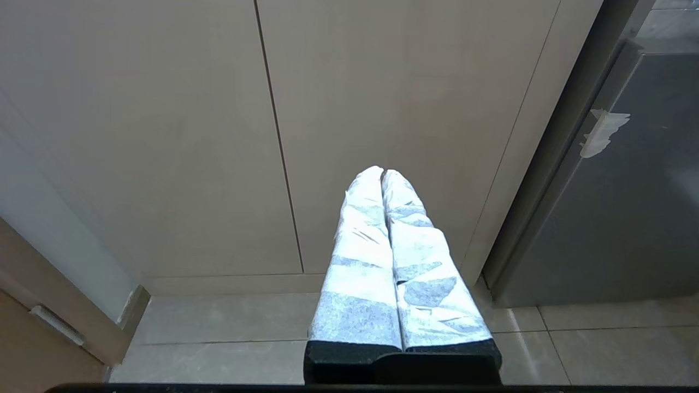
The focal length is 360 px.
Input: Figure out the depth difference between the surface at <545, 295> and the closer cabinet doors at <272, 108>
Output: roughly 36.7 cm
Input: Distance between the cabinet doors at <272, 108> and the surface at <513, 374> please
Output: roughly 92.8 cm
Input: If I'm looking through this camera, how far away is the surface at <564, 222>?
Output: roughly 78.8 cm
